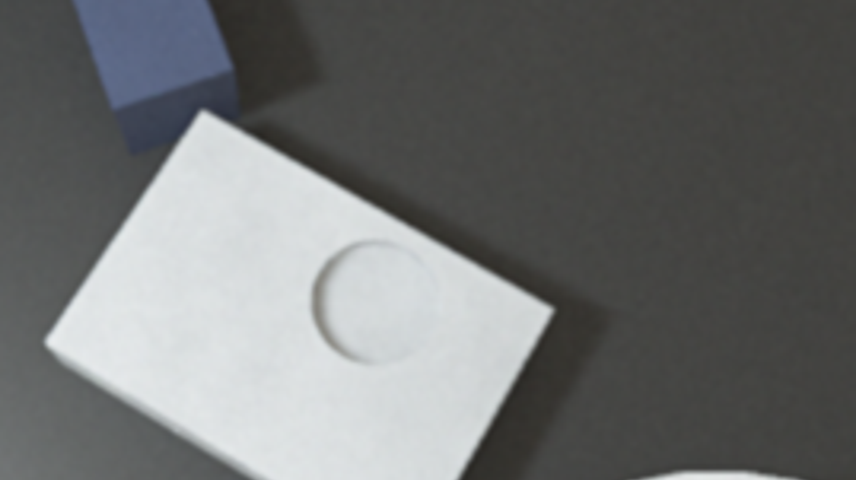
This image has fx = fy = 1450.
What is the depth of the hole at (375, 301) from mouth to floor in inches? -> 0.3
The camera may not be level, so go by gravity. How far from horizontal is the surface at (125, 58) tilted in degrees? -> 0
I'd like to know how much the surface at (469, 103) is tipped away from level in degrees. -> 0
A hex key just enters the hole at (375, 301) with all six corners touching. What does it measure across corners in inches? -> 1.8
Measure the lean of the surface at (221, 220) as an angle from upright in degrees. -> 90
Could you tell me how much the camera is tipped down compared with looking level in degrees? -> 73
